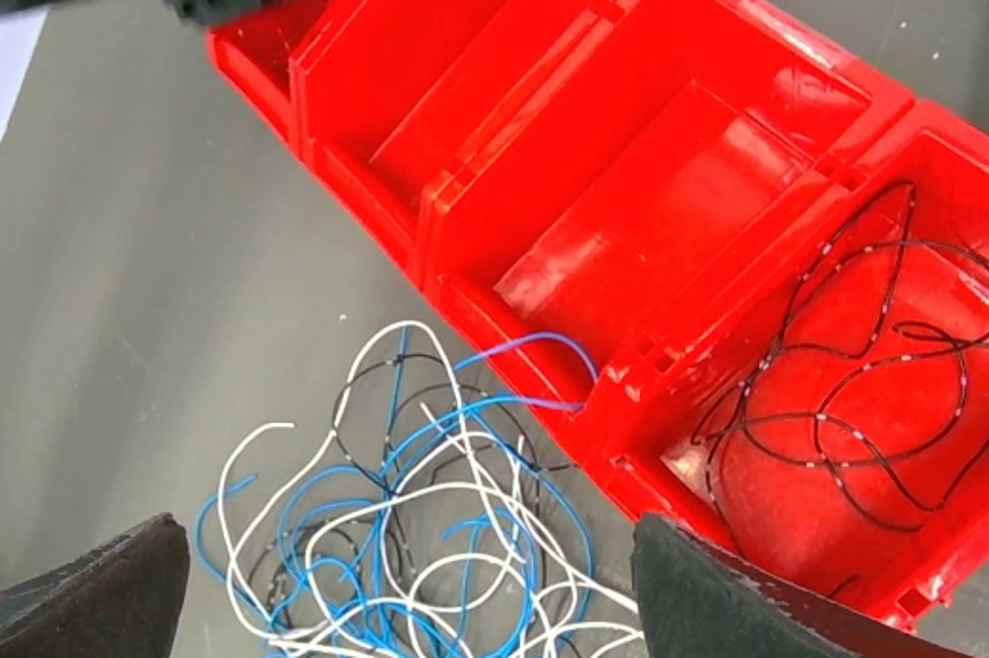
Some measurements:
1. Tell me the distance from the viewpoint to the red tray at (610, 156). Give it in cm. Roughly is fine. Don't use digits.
thirty-seven centimetres
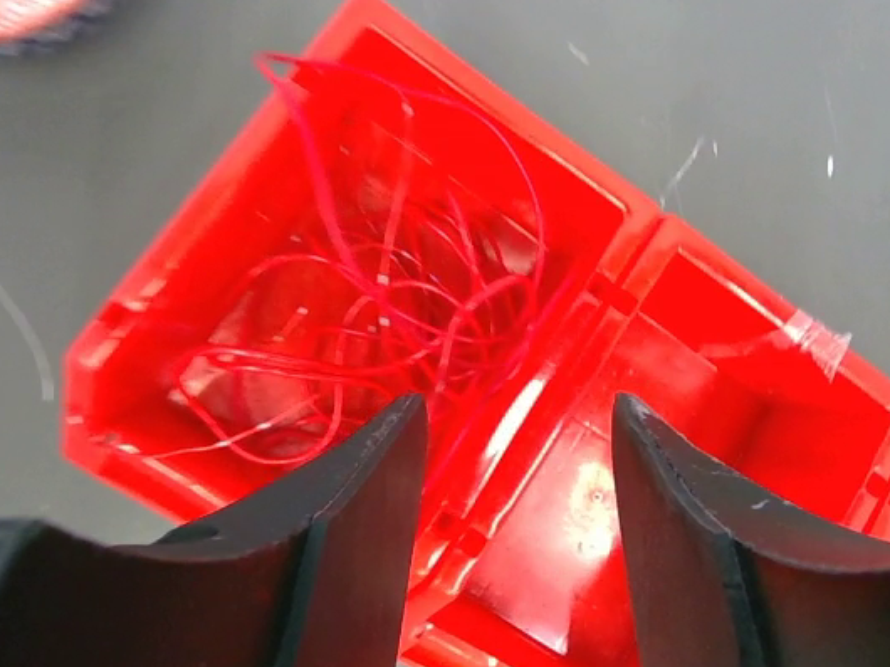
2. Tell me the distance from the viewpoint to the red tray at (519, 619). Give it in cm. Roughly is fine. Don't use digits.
twenty-eight centimetres
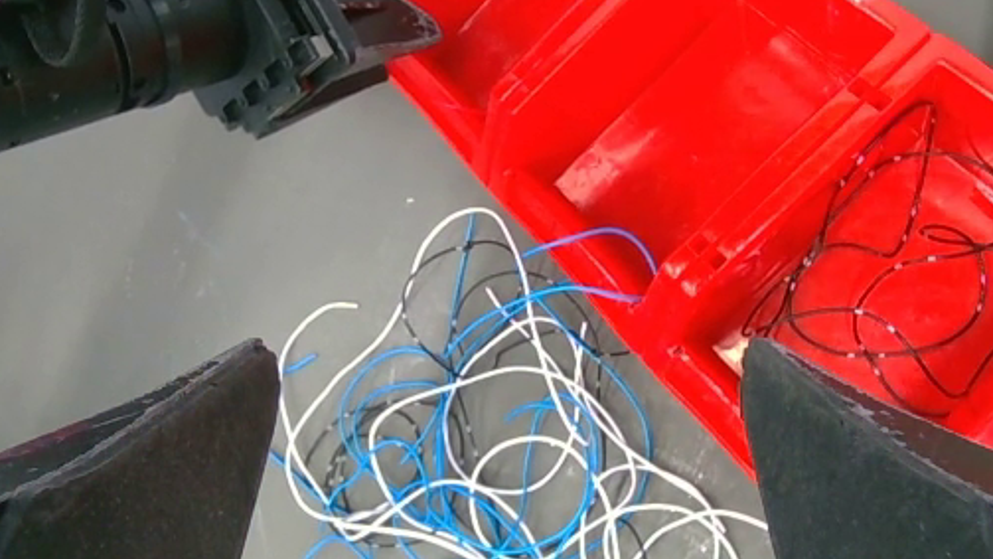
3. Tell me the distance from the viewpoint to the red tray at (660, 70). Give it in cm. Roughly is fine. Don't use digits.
forty-two centimetres
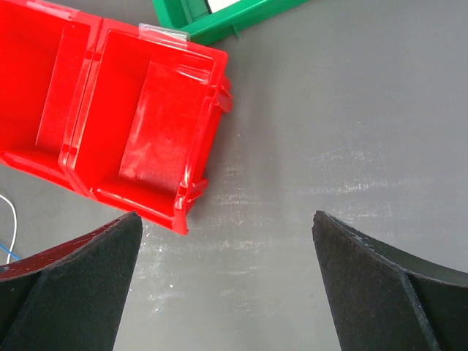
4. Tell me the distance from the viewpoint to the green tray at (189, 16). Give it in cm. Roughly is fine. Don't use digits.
thirty-one centimetres
